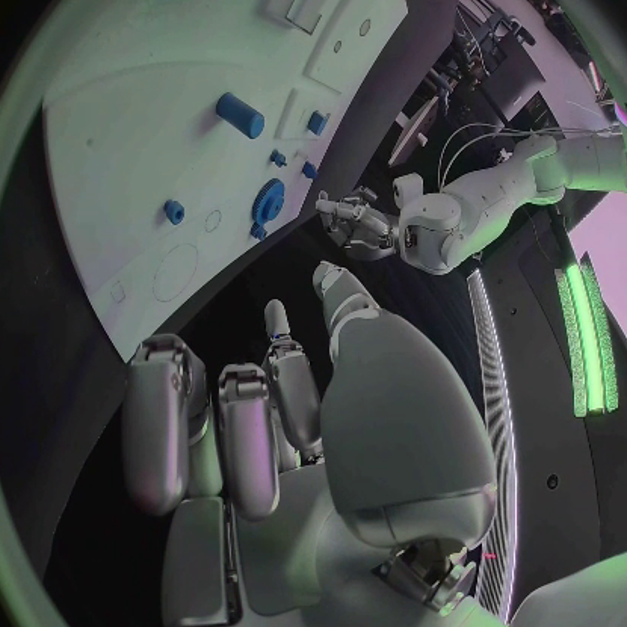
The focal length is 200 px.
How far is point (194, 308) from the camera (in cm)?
26.5
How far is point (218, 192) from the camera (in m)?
0.165
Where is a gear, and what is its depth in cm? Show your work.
Pixel: (268, 203)
Endpoints: (251, 230), (282, 183)
Apparent span = sqrt((282 - 251)^2 + (230 - 183)^2) = 56 px
Actual span ≈ 7.2 cm
Distance = focal length * actual span / apparent span = 200 * 7.2 / 56 = 25.7 cm
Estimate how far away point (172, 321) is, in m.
0.223
